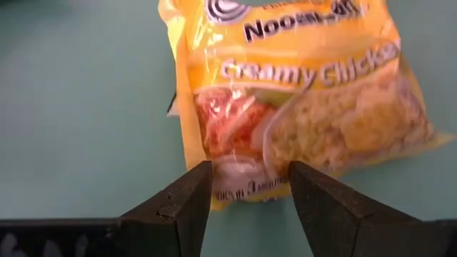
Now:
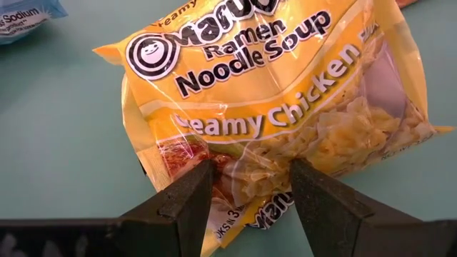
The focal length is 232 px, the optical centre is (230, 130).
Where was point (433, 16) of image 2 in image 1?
hidden
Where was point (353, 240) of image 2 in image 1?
on the gripper
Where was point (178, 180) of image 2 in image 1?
on the gripper
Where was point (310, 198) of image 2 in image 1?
on the gripper
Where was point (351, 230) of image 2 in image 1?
on the gripper
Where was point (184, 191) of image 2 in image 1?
on the gripper
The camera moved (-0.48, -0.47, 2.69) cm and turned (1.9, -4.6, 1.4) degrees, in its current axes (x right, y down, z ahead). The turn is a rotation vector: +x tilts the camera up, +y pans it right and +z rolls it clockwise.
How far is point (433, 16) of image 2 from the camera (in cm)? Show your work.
Same point in image 1: hidden, so can't triangulate
Depth ≈ 19.3 cm
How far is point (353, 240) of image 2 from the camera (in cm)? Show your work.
Same point in image 1: it moves with the camera, so can't triangulate
Depth ≈ 6.0 cm
